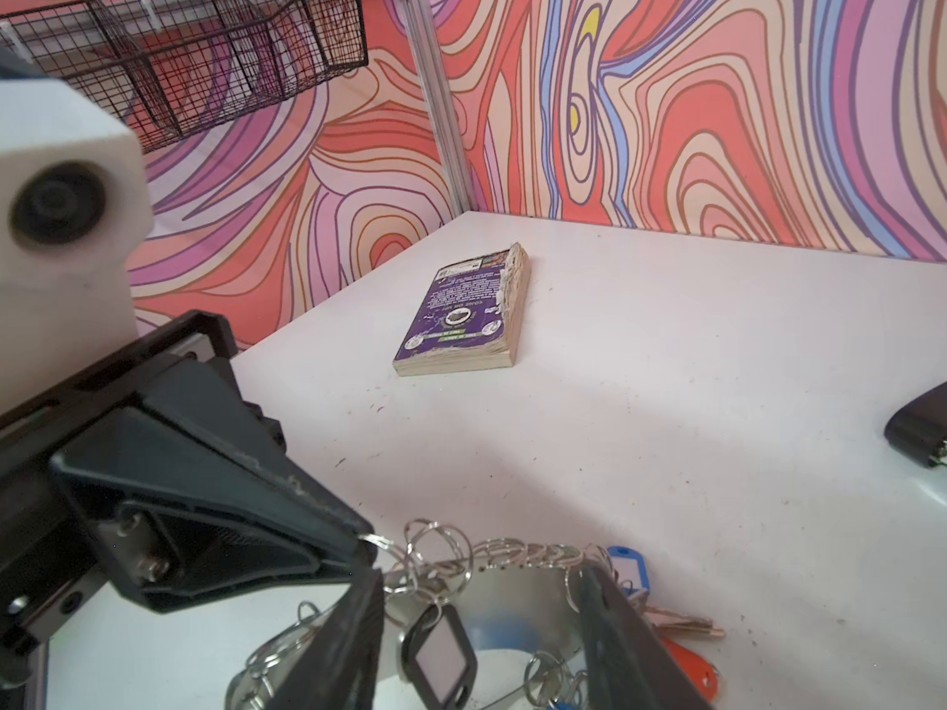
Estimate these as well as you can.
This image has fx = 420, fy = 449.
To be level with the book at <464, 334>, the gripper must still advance 33.9 cm.
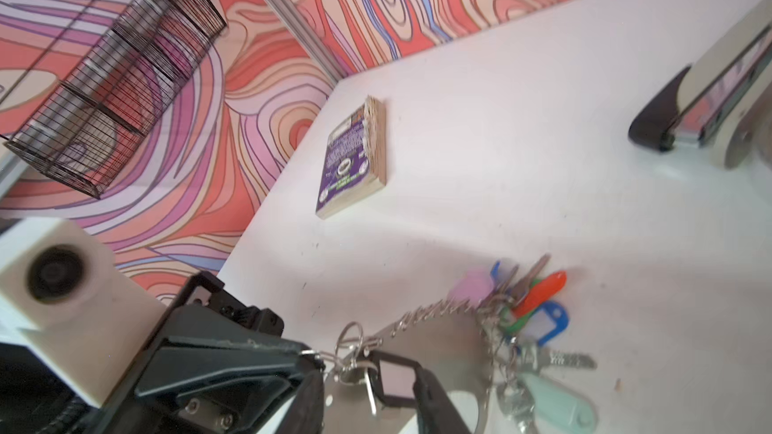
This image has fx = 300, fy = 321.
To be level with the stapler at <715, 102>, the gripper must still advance 15.5 cm.
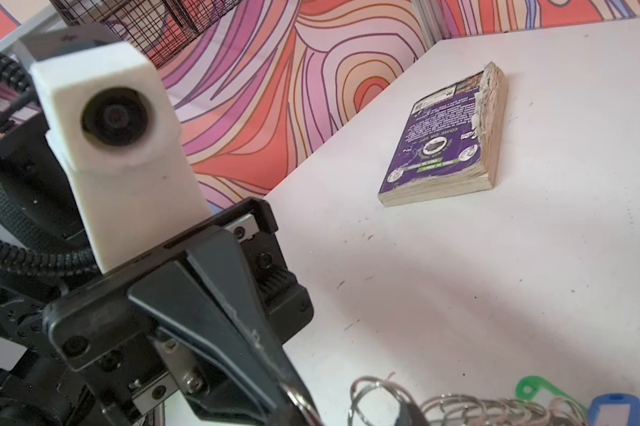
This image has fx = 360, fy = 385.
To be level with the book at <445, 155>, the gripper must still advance 32.9 cm.
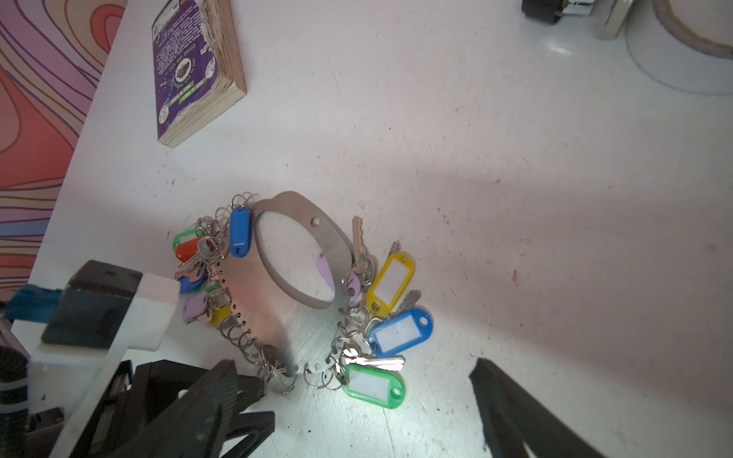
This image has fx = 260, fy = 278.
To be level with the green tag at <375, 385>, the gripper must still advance 5.7 cm.
